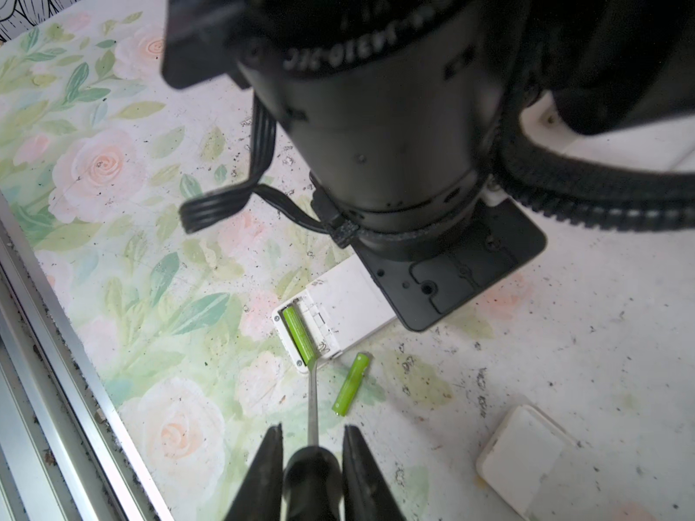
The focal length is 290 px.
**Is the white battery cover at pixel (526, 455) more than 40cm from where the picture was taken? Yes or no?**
no

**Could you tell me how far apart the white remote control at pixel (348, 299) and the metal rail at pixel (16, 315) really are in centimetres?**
30.1cm

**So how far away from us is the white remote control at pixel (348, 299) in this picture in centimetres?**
22.1cm

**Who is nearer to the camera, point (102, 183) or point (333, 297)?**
point (333, 297)

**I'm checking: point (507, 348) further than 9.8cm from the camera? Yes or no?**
yes

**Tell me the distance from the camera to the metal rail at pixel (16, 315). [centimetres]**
22.8cm

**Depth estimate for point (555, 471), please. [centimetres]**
20.1cm

